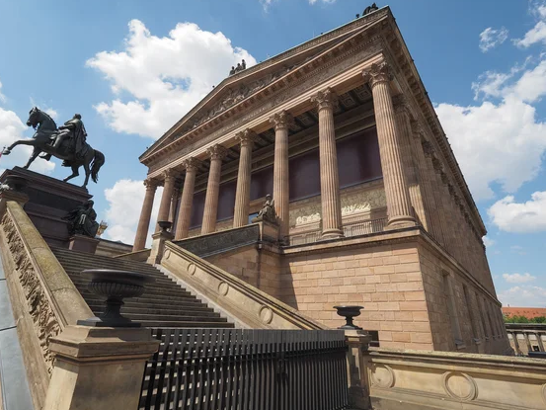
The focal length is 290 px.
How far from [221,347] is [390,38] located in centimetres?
1878

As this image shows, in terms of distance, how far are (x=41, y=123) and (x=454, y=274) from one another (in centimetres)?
2110

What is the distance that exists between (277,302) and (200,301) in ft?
8.57

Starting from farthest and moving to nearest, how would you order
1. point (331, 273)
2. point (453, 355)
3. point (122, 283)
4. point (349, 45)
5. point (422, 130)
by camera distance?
point (422, 130) > point (349, 45) > point (331, 273) > point (453, 355) > point (122, 283)

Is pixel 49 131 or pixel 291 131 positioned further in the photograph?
pixel 291 131

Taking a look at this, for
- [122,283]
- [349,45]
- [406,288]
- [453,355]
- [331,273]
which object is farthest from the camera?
[349,45]

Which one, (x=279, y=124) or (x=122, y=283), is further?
(x=279, y=124)

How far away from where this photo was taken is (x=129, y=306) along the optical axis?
20.7 ft

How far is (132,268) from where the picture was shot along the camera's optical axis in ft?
31.1

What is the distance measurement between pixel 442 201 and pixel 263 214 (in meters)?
14.0

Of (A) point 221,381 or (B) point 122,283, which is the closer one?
(B) point 122,283

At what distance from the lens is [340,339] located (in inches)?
228

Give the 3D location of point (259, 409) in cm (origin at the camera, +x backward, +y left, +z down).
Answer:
(-394, 19, 274)

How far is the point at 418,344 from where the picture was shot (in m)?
10.1

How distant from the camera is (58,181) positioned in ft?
37.9

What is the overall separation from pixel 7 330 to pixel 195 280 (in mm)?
4922

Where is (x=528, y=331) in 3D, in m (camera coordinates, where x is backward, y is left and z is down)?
(-36.48, -31.52, 15.55)

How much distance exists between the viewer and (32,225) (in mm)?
6796

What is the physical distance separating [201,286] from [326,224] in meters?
7.33

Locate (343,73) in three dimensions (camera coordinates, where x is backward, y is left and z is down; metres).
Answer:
(-17.13, -4.15, -7.78)

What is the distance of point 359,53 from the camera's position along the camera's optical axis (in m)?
16.7

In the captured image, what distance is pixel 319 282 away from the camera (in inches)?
517

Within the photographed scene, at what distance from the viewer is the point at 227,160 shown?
29.0 metres
